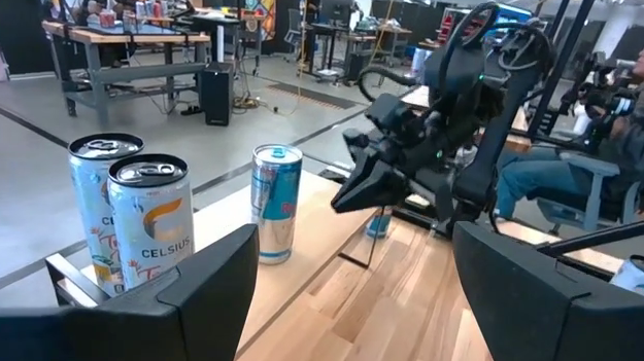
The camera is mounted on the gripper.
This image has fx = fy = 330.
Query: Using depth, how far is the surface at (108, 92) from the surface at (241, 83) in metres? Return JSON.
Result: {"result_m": 1.70}
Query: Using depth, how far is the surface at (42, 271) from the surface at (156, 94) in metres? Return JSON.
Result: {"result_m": 2.48}
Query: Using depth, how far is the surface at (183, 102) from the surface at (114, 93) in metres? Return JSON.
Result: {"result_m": 0.75}
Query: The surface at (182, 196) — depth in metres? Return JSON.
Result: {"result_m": 0.25}
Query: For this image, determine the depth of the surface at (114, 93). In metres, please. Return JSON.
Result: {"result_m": 3.36}
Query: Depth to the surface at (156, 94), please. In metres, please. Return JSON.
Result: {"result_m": 3.58}
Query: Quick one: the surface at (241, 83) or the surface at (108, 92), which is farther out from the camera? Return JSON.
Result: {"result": "surface at (241, 83)"}
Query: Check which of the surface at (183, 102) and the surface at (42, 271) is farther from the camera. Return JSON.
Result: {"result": "surface at (183, 102)"}
